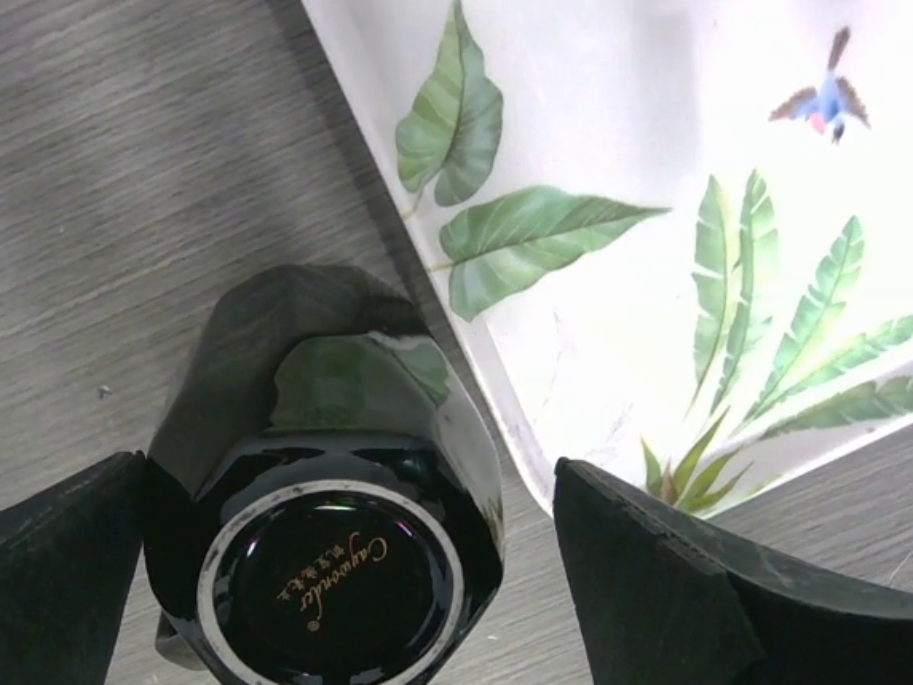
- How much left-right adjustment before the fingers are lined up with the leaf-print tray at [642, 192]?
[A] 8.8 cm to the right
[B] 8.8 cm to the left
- [A] 8.8 cm to the right
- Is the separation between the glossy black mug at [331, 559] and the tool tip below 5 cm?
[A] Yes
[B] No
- [A] Yes
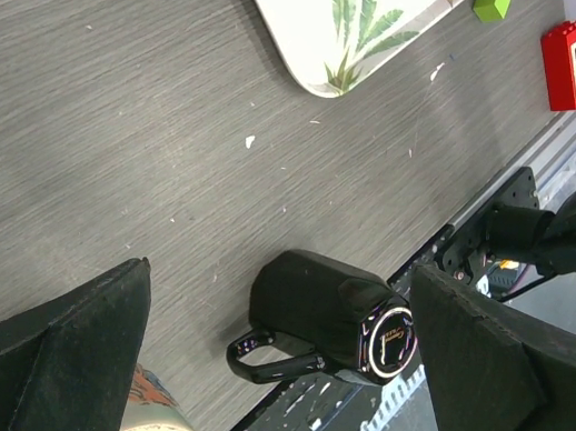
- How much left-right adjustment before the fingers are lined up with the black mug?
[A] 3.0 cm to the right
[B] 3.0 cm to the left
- [A] 3.0 cm to the right
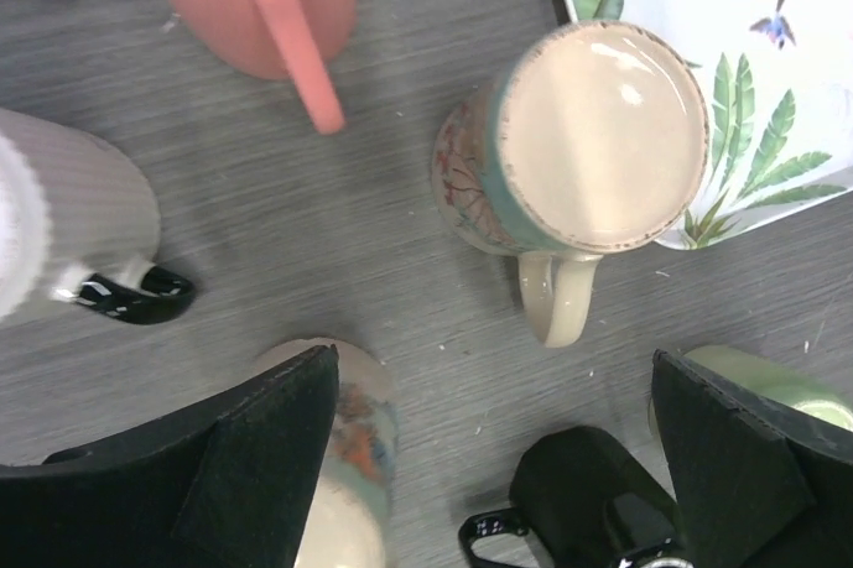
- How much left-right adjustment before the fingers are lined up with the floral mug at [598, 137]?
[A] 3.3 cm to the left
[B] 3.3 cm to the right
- [B] 3.3 cm to the right
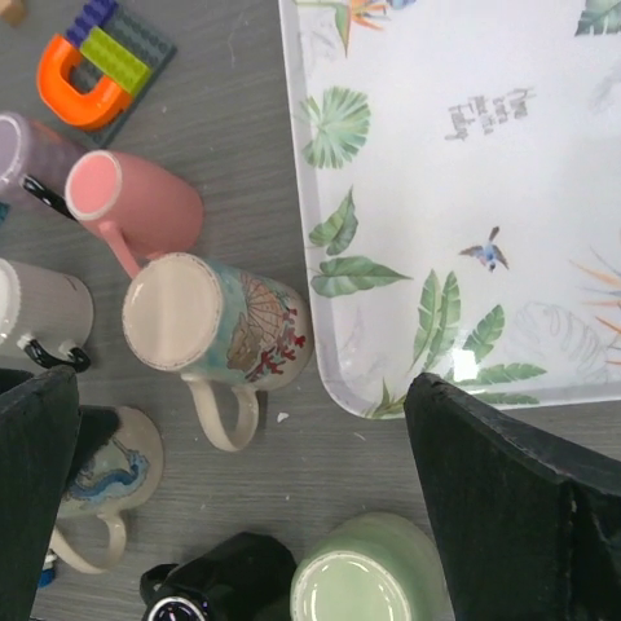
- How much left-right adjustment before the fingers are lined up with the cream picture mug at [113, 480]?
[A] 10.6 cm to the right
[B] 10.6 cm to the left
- [B] 10.6 cm to the left
